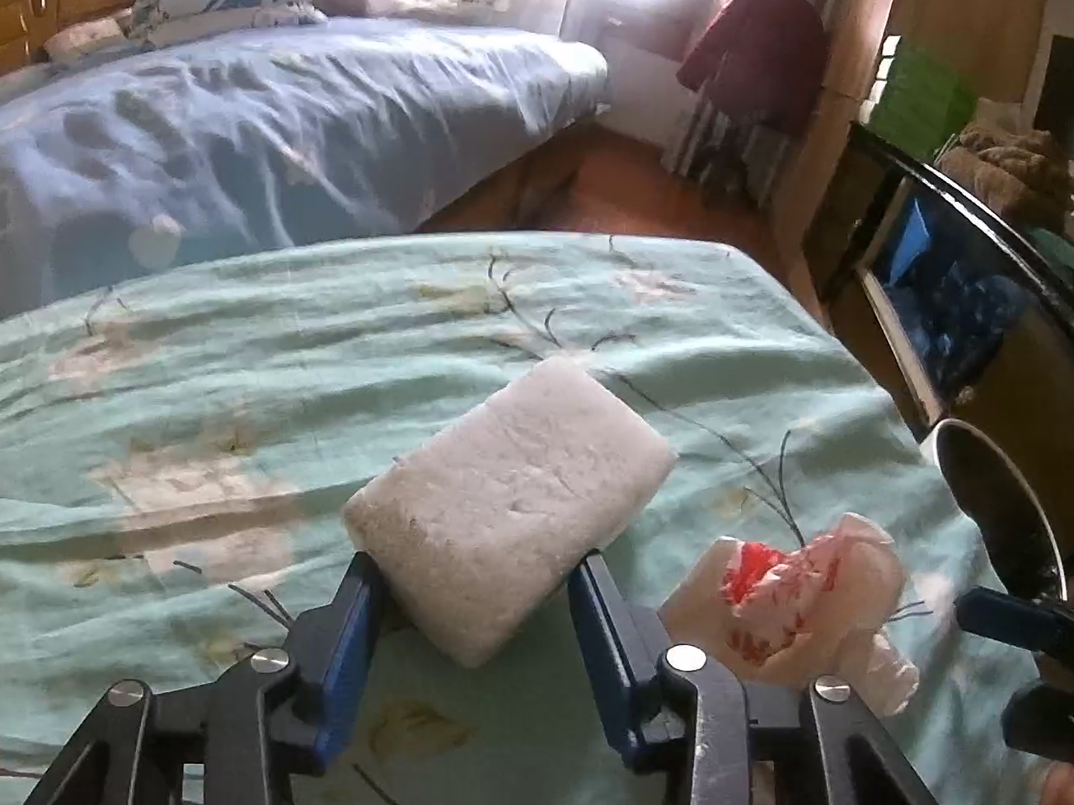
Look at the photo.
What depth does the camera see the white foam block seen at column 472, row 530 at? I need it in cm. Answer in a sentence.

The z-distance from the camera to the white foam block seen at column 472, row 530 is 10.9 cm.

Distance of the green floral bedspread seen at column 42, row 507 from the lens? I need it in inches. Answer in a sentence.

The depth of the green floral bedspread seen at column 42, row 507 is 4.3 in.

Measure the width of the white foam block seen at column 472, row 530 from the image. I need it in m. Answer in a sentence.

The real width of the white foam block seen at column 472, row 530 is roughly 0.045 m.

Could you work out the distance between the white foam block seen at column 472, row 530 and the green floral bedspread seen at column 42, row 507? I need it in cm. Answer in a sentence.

Between the white foam block seen at column 472, row 530 and the green floral bedspread seen at column 42, row 507, the distance is 12.9 cm.

